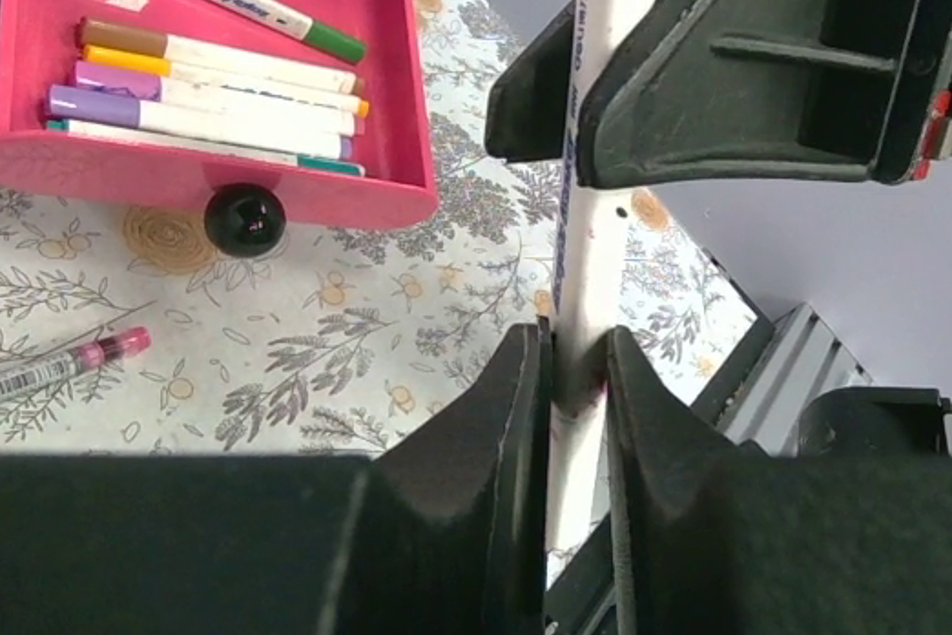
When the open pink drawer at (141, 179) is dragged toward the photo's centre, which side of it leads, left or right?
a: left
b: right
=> b
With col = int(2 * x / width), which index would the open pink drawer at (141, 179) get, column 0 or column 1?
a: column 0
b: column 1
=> a
